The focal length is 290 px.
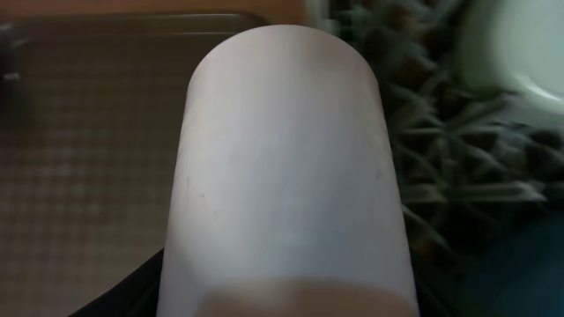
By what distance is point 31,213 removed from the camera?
0.875 ft

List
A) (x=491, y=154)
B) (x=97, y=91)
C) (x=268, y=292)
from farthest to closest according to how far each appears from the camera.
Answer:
(x=97, y=91), (x=491, y=154), (x=268, y=292)

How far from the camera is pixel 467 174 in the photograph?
232 mm

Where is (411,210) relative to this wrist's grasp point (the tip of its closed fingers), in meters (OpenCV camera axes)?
(0.109, 0.009, 0.140)

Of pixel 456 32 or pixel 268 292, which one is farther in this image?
pixel 456 32

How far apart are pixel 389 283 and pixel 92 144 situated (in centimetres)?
29.7

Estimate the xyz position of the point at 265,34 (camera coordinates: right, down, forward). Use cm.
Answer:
(-0.4, -3.3, 7.8)

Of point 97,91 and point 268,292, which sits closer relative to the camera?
point 268,292

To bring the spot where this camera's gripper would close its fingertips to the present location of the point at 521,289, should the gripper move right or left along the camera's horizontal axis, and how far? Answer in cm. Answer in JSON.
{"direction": "right", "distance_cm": 13.6}

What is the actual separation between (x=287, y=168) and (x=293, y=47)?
0.035 m

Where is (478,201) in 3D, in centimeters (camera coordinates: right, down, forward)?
(16.1, 3.5, 22.8)

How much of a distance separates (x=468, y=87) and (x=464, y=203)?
3.64 inches

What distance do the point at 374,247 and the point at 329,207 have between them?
1.3 centimetres

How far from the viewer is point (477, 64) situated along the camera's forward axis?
0.185m

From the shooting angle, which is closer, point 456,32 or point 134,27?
point 456,32

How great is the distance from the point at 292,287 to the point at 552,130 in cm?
28.9

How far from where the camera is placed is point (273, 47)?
0.076m

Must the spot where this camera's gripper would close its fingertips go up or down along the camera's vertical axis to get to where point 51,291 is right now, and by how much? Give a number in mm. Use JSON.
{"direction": "down", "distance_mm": 86}

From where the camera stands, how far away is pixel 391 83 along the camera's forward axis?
0.834 feet

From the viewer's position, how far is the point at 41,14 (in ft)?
0.988

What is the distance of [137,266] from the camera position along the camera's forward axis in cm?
25.4

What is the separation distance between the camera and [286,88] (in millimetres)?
71

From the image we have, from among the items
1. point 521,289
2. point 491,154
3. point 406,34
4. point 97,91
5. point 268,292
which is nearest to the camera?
point 268,292

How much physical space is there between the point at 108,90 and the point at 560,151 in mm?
401

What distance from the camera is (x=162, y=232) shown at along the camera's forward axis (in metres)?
0.257

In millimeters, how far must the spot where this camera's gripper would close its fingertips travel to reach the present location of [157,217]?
199

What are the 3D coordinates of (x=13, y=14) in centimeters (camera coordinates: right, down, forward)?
(-28.3, -15.2, 30.4)
